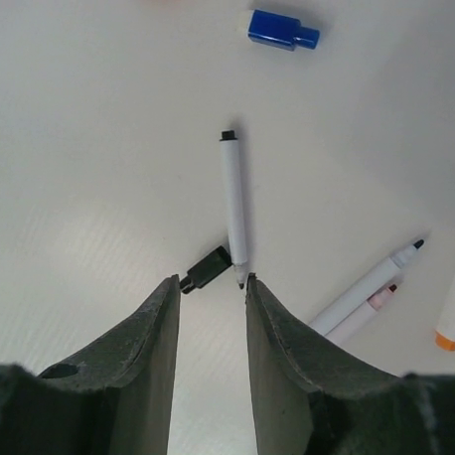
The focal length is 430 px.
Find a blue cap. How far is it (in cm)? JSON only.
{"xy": [281, 30], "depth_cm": 20.3}
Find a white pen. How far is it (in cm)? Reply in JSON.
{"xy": [234, 204], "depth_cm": 23.1}
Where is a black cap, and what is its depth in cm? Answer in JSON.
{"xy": [207, 269], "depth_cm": 23.8}
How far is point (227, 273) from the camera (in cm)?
24.4
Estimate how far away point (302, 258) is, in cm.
23.1
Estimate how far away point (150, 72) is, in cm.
23.9
